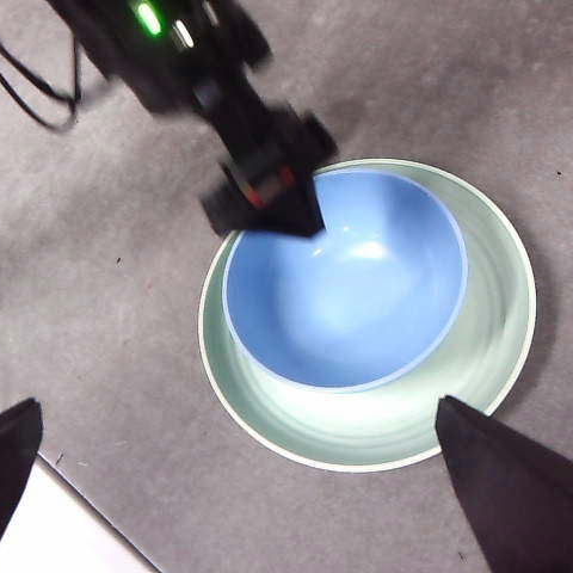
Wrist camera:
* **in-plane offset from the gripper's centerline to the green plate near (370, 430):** 74 millimeters right / 116 millimeters down
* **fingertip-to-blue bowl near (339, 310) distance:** 232 millimeters
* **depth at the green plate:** 306 millimeters
